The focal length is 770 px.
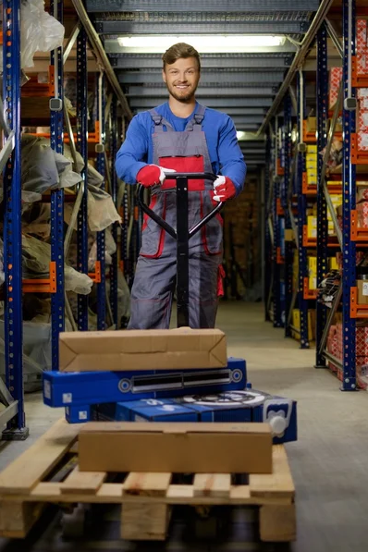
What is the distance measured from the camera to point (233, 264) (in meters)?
21.2

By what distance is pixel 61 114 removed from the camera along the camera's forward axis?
5.95m

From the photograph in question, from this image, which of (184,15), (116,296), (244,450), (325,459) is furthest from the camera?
(116,296)

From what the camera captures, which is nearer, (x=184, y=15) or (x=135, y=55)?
(x=184, y=15)

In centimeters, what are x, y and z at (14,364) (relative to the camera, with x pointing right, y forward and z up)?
(-95, 431, -50)

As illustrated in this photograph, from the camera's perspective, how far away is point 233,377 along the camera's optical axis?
3.34 m

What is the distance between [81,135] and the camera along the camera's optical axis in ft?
24.4

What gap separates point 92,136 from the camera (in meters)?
8.39

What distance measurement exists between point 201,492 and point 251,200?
1934 centimetres

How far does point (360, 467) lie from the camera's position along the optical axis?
364 cm

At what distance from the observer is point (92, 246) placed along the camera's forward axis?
347 inches

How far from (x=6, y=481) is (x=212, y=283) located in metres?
2.05

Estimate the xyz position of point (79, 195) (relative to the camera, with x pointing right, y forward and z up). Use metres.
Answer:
(-0.95, 7.06, 0.74)

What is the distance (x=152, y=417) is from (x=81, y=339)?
0.42 m

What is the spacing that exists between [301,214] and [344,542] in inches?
240

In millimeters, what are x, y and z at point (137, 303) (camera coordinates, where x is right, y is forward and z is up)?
(-259, 4281, -154)

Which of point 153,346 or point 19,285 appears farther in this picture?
point 19,285

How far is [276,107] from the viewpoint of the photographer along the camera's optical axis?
11.4 meters

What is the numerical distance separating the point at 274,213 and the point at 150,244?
812 centimetres

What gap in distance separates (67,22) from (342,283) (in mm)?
3740

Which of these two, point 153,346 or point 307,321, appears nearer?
point 153,346

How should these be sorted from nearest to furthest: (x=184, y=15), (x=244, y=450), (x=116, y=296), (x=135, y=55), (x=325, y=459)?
(x=244, y=450) → (x=325, y=459) → (x=184, y=15) → (x=135, y=55) → (x=116, y=296)

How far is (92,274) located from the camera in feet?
27.1
